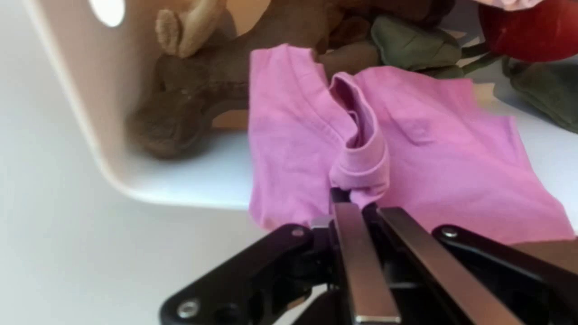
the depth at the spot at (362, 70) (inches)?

8.5 in.

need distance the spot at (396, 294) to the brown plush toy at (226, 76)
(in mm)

168 mm.

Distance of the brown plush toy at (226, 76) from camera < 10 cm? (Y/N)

N.

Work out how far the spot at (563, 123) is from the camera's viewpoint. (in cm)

26.8 cm.

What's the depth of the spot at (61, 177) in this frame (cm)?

38.7 cm.

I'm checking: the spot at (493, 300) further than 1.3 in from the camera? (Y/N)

Y.

